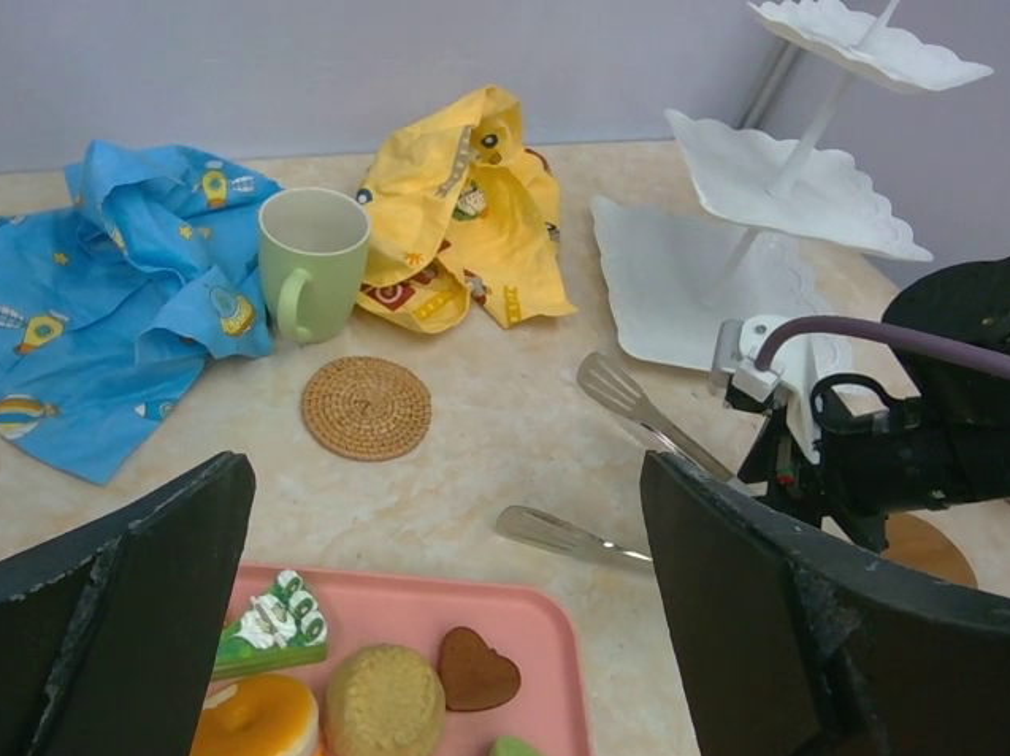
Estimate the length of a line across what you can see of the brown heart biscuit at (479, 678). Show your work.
Real size ≈ 4.6 cm
Endpoints: (467, 628), (488, 709)
Size in pixels = sqrt((488 - 467)^2 + (709 - 628)^2) = 84 px
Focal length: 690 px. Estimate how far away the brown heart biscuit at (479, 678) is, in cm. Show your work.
Depth = focal length * real size / size in pixels = 690 * 4.6 / 84 = 37.8 cm
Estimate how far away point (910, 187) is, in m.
0.815
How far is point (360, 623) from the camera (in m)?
0.411
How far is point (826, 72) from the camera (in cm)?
89.0
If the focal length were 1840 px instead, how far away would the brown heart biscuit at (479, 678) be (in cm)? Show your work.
Depth = focal length * real size / size in pixels = 1840 * 4.6 / 84 = 100.8 cm
